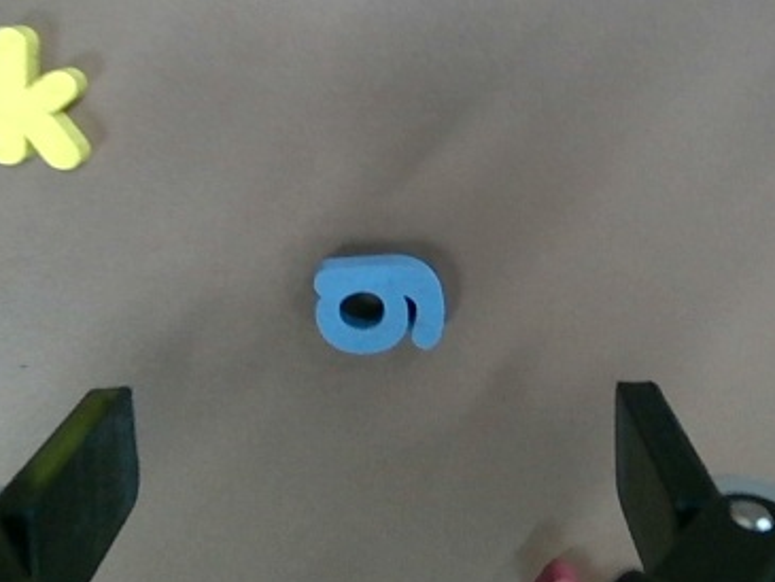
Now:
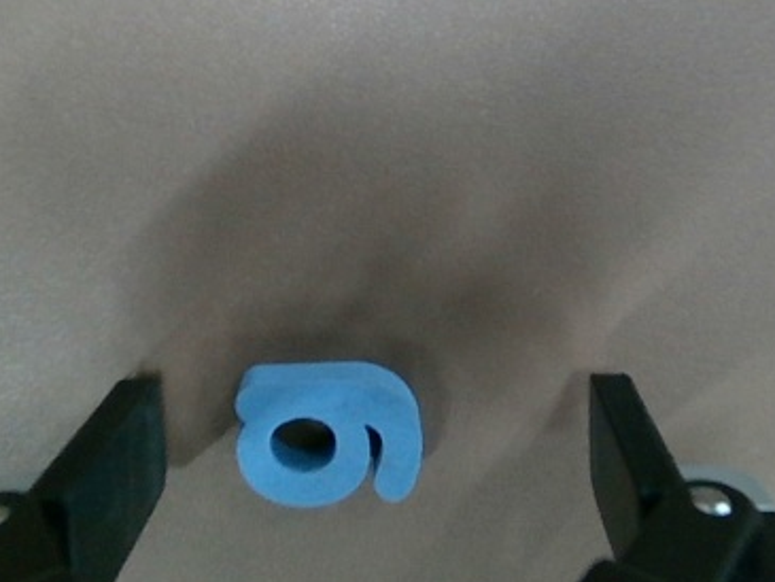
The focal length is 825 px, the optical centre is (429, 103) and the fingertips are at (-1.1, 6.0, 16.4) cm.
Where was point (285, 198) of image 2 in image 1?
[342, 140]
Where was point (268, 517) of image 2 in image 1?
[338, 362]
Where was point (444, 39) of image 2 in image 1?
[452, 24]
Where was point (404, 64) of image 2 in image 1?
[423, 43]
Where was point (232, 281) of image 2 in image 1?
[308, 200]
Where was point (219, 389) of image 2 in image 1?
[301, 275]
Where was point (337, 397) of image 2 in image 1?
[384, 278]
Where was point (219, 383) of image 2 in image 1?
[301, 270]
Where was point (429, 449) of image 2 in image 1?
[451, 313]
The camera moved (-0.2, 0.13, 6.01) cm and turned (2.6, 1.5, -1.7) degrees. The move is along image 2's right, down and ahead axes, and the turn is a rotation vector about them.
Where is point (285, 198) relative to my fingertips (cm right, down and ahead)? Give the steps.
Same point in image 1: (342, 140)
Lens distortion: small
Without the rotation = (342, 140) rotated by (-2.6, -1.5, 1.7) degrees = (318, 175)
Parallax in x = 318 - 285 = 33 px
Pixels from centre = 318 - 429 = -111 px
Depth = (focal length * move right - pixels from centre * move ahead) / parallax = (825 * (-0.2) - (-111) * 6.01) / 33 = (-165 - (-667.11)) / 33 = 502.11 / 33 = 15.2 cm
Right of the camera = (x - centre x) * depth / focal length = (285 - 429) * 15.2 / 825 = -2.7 cm
Down from the camera = (y - centre y) * depth / focal length = (198 - 103) * 15.2 / 825 = 1.8 cm
From the fingertips = (right, down, depth) - fingertips = (-2.7, 1.8, 15.2) - (-1.1, 6.0, 16.4) = (-1.6, -4.2, -1.2) cm
If I closed now, would that point be between the fingertips? no
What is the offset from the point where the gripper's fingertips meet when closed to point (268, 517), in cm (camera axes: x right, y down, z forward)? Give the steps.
Same point in image 1: (338, 362)
Lens distortion: small
Without the rotation = (338, 362) rotated by (-2.6, -1.5, 1.7) degrees = (306, 401)
Parallax in y = 401 - 517 = -116 px
Pixels from centre = 401 - 103 = 298 px
Depth = (focal length * move down - pixels from centre * move ahead) / parallax = (825 * 0.13 - 298 * 6.01) / (-116) = (107.25 - 1790.98) / (-116) = -1683.73 / (-116) = 14.5 cm
Right of the camera = (x - centre x) * depth / focal length = (268 - 429) * 14.5 / 825 = -2.8 cm
Down from the camera = (y - centre y) * depth / focal length = (517 - 103) * 14.5 / 825 = 7.3 cm
From the fingertips = (right, down, depth) - fingertips = (-2.8, 7.3, 14.5) - (-1.1, 6.0, 16.4) = (-1.7, 1.3, -1.9) cm
If I closed now, would that point be between the fingertips? maybe
